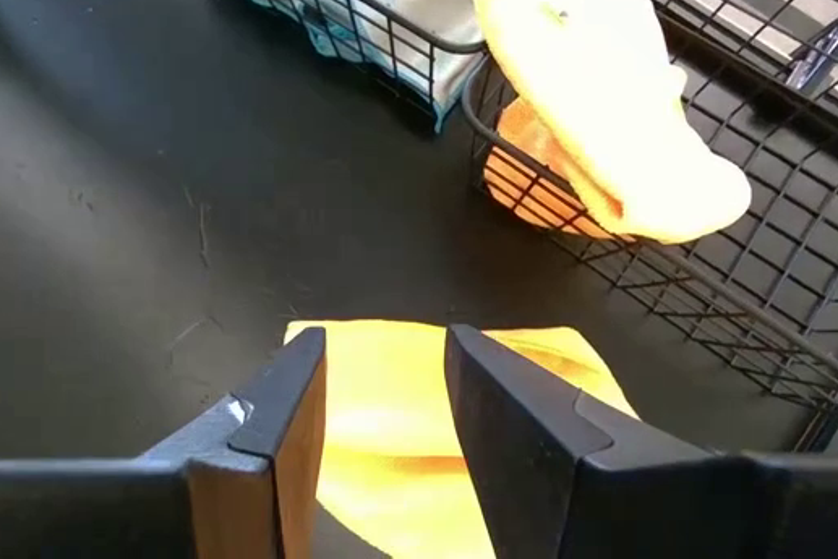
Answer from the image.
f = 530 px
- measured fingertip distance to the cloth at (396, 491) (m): 0.231
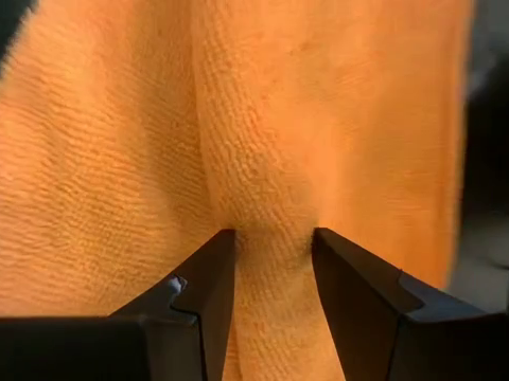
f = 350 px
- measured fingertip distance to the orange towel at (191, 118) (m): 0.050
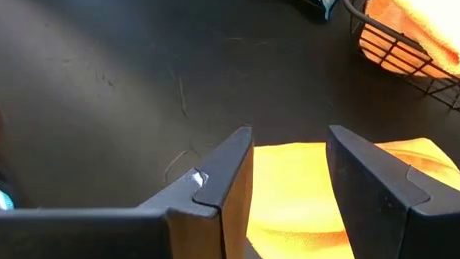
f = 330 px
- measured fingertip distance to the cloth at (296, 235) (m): 0.216
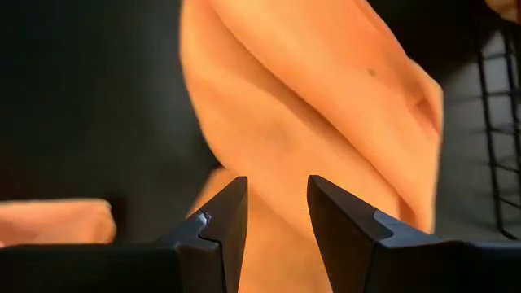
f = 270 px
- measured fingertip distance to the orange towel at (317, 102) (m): 0.077
